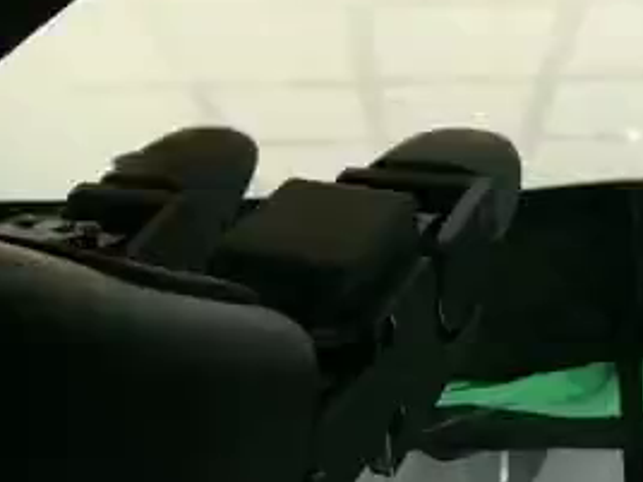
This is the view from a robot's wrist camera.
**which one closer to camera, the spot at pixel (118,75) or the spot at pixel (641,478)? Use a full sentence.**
In the comparison between the spot at pixel (118,75) and the spot at pixel (641,478), the closer to the camera is the spot at pixel (118,75).

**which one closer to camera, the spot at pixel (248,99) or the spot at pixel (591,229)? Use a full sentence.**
In the comparison between the spot at pixel (248,99) and the spot at pixel (591,229), the closer to the camera is the spot at pixel (248,99).

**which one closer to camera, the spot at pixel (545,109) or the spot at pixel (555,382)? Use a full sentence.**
In the comparison between the spot at pixel (545,109) and the spot at pixel (555,382), the closer to the camera is the spot at pixel (545,109).

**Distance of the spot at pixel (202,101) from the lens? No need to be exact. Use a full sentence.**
Relative to the camera, the spot at pixel (202,101) sits at a depth of 480 mm.

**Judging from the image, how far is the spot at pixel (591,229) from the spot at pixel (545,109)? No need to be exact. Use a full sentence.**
The spot at pixel (545,109) lies at a distance from the spot at pixel (591,229) of about 505 mm.

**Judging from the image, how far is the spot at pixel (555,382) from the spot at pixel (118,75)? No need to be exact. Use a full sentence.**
The straight-line distance between the spot at pixel (555,382) and the spot at pixel (118,75) is 640 mm.

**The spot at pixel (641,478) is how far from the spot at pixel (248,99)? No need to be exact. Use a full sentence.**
The vector from the spot at pixel (248,99) to the spot at pixel (641,478) has a length of 607 mm.

